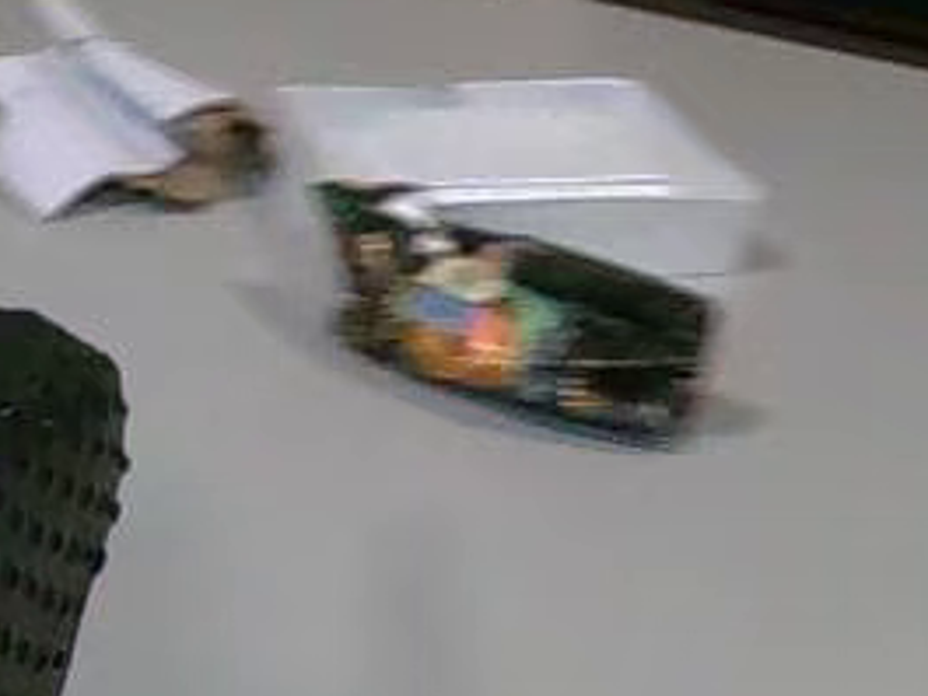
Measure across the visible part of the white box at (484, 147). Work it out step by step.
True size ≈ 16.3 cm
Edge pixels: (278, 108), (760, 201)
Size in pixels = √((760 - 278)² + (201 - 108)²) = 491 px
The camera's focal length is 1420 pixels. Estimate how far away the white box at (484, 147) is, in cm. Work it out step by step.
Depth = focal length × true size / size in pixels = 1420 × 16.3 / 491 = 47.1 cm
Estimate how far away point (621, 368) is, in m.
0.369
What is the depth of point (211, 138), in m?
0.467
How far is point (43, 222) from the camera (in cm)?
44.3
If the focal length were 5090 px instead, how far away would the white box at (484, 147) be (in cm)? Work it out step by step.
Depth = focal length × true size / size in pixels = 5090 × 16.3 / 491 = 169.0 cm
